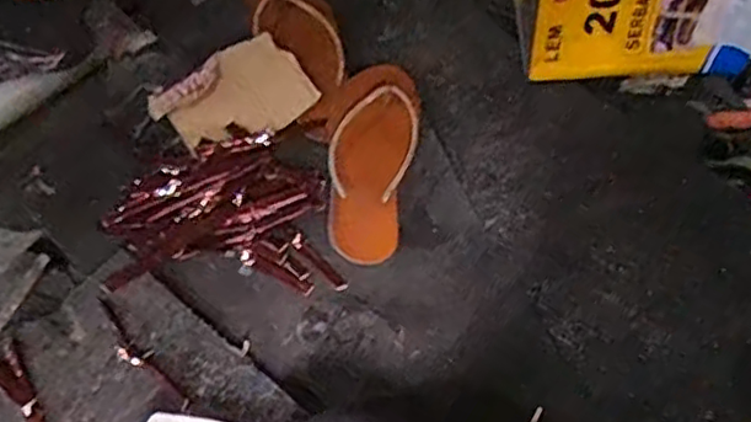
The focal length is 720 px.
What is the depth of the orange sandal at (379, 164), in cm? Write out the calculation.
Edge pixels: (373, 66), (373, 265)
Real span ~ 21.1 cm
Span in the image = 265 - 66 = 199 px
Depth = focal length * real span / span in the image = 720 * 21.1 / 199 = 76.3 cm
